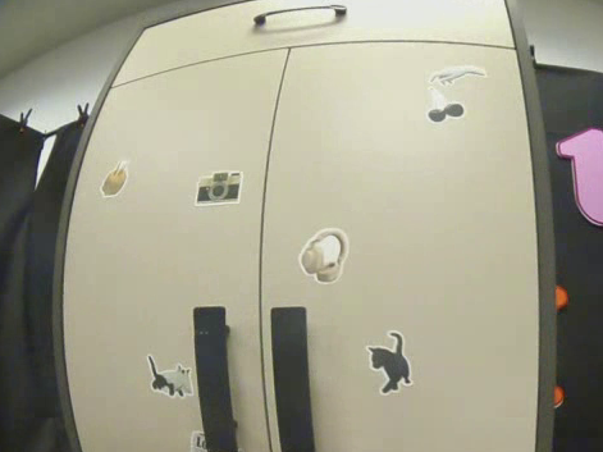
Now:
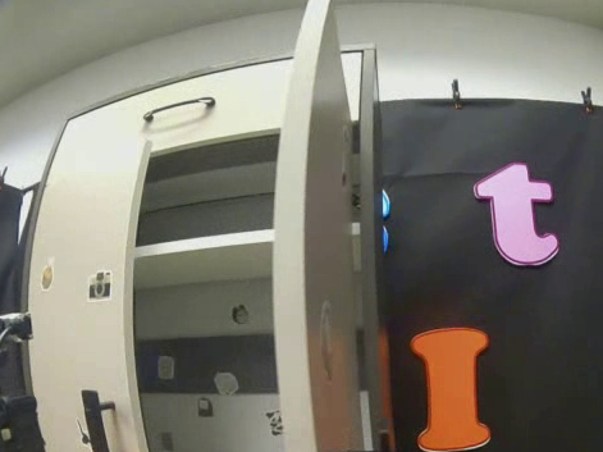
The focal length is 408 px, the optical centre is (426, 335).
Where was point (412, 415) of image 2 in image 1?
hidden
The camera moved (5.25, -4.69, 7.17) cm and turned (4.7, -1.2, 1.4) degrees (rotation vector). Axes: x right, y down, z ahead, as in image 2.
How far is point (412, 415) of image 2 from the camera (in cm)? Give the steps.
Same point in image 1: hidden, so can't triangulate
Estimated depth ≈ 71.1 cm
